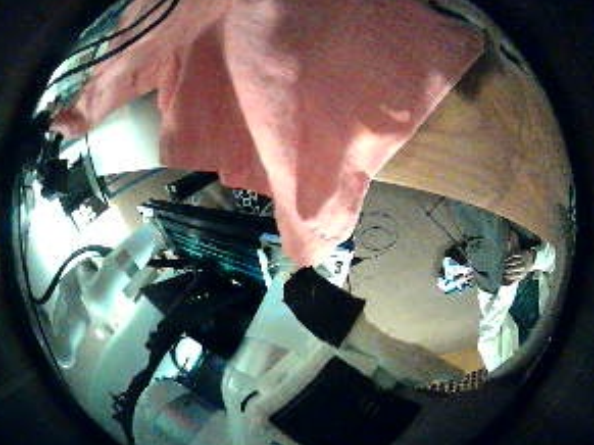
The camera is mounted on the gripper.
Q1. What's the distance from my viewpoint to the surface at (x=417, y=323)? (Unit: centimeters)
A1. About 142.2 cm from the camera.

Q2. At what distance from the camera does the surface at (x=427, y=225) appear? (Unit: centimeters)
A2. Maybe 79.8 cm.

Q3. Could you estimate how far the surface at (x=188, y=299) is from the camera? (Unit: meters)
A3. I'd say 0.272 m.

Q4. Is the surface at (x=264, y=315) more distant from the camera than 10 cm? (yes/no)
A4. Yes

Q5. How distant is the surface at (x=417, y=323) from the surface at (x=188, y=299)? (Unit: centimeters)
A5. Just about 239.9 cm.

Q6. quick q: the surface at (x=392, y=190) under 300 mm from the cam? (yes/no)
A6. No

